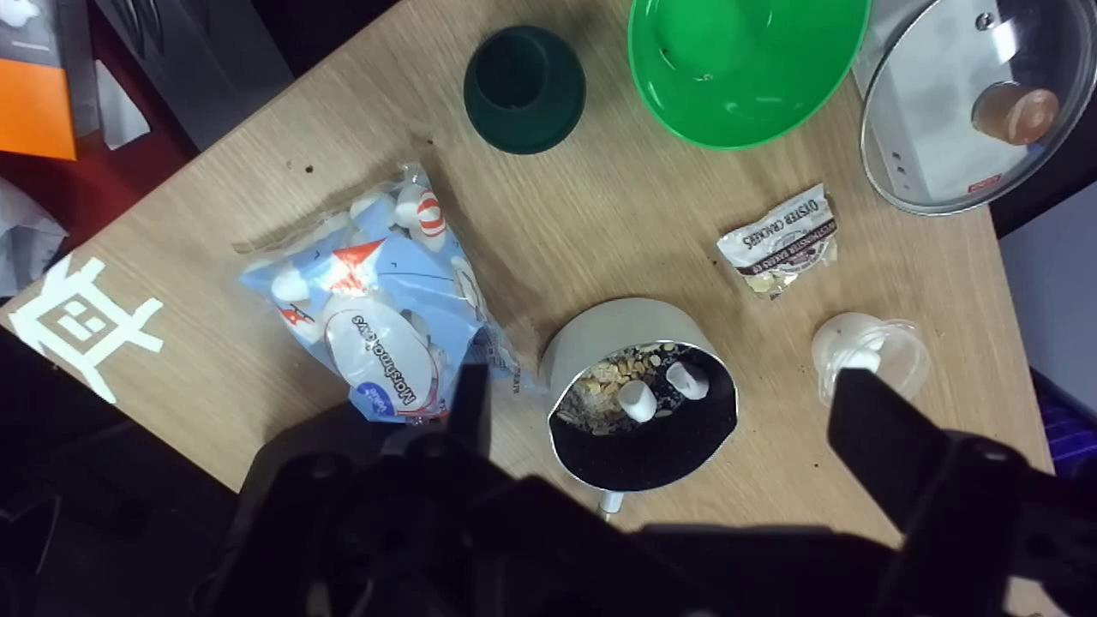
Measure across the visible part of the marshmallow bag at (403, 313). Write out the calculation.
Real span ≈ 13.1 cm
Opposite edges: (325, 364), (471, 270)
Apparent span = sqrt((471 - 325)^2 + (364 - 270)^2) = 174 px
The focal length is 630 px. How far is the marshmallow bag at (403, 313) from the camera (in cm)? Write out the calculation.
Distance = focal length * real span / apparent span = 630 * 13.1 / 174 = 47.4 cm
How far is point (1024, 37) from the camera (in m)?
0.427
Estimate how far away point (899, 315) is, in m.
0.619
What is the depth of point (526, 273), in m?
0.535
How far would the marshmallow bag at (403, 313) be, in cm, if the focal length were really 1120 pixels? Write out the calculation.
Distance = focal length * real span / apparent span = 1120 * 13.1 / 174 = 84.3 cm
